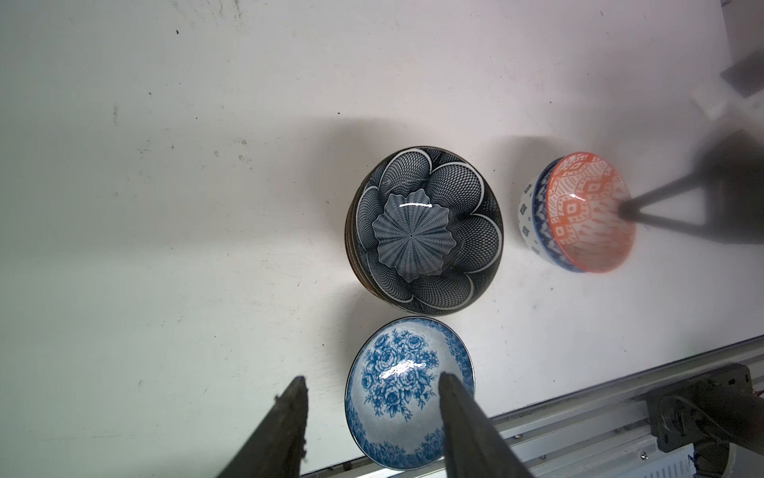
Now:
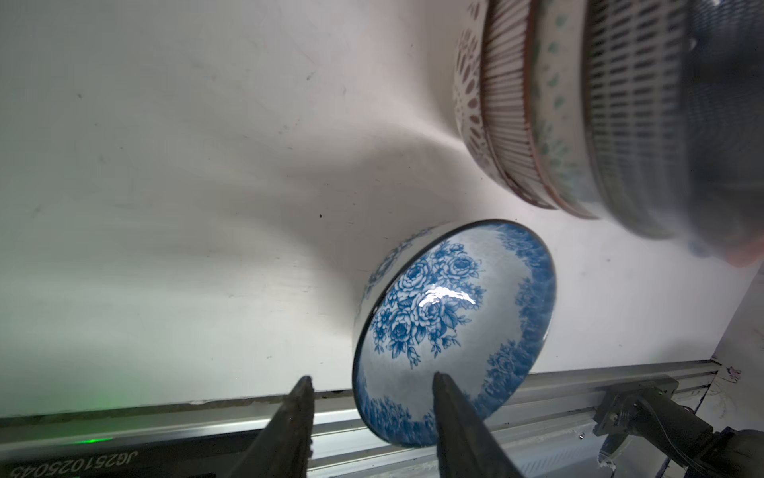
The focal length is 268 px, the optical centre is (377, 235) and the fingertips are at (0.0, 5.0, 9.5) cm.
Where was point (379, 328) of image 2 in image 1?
[375, 399]
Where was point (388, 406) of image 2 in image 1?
[387, 447]
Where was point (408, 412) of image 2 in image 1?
[403, 449]
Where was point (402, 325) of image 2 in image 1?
[392, 393]
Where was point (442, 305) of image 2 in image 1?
[415, 371]
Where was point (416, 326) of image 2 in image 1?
[403, 391]
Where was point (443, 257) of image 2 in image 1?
[400, 341]
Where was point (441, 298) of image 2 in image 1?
[412, 367]
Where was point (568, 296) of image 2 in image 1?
[530, 328]
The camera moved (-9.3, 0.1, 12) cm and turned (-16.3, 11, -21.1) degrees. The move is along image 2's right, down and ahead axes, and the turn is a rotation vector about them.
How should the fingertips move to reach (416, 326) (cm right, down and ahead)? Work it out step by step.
Same point in image 1: (403, 391)
Lens distortion: small
Corrected for the turn = (403, 391) rotated by (16.3, -11, 21.1) degrees = (313, 294)
Parallax in x = 313 - 416 = -103 px
Pixels from centre = 313 - 377 = -64 px
Depth = (focal length * move right - pixels from centre * move ahead) / parallax = (268 * (-9.3) - (-64) * 12) / (-103) = (-2492.4 - (-768)) / (-103) = -1724.4 / (-103) = 16.7 cm
Right of the camera ≈ 2.5 cm
Down from the camera ≈ 5.3 cm
From the fingertips = (right, down, depth) - fingertips = (2.5, 5.3, 16.7) - (0.0, 5.0, 9.5) = (2.5, 0.3, 7.2) cm
Would closing now pinch that exact spot? no
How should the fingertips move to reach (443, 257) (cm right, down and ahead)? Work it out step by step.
Same point in image 1: (400, 341)
Lens distortion: small
Corrected for the turn = (400, 341) rotated by (16.3, -11, 21.1) degrees = (325, 254)
Parallax in x = 325 - 443 = -118 px
Pixels from centre = 325 - 377 = -52 px
Depth = (focal length * move right - pixels from centre * move ahead) / parallax = (268 * (-9.3) - (-52) * 12) / (-118) = (-2492.4 - (-624)) / (-118) = -1868.4 / (-118) = 15.8 cm
Right of the camera = (x - centre x) * depth / focal length = (443 - 377) * 15.8 / 268 = 3.9 cm
Down from the camera = (y - centre y) * depth / focal length = (257 - 235) * 15.8 / 268 = 1.3 cm
From the fingertips = (right, down, depth) - fingertips = (3.9, 1.3, 15.8) - (0.0, 5.0, 9.5) = (3.9, -3.7, 6.3) cm
Would closing now pinch that exact spot? no
